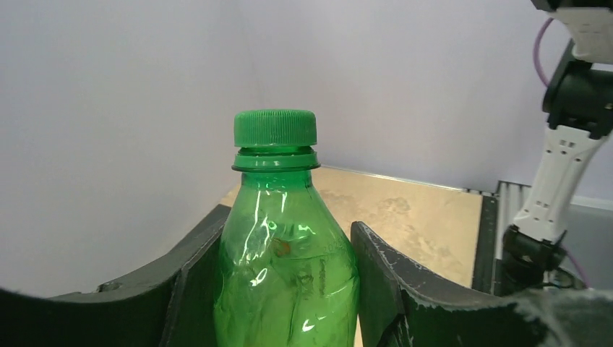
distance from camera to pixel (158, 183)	74 centimetres
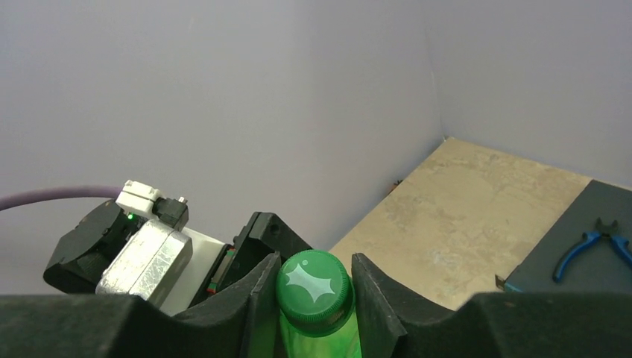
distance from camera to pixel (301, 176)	72 centimetres
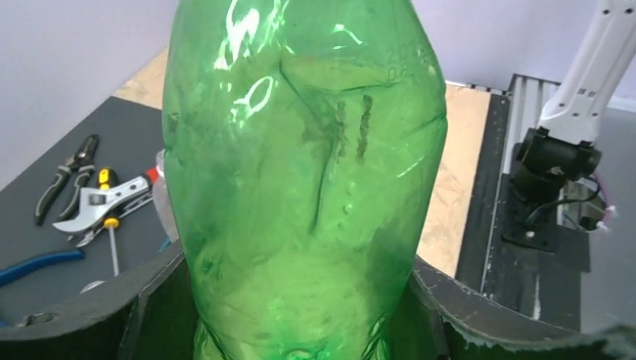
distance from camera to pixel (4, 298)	50 centimetres
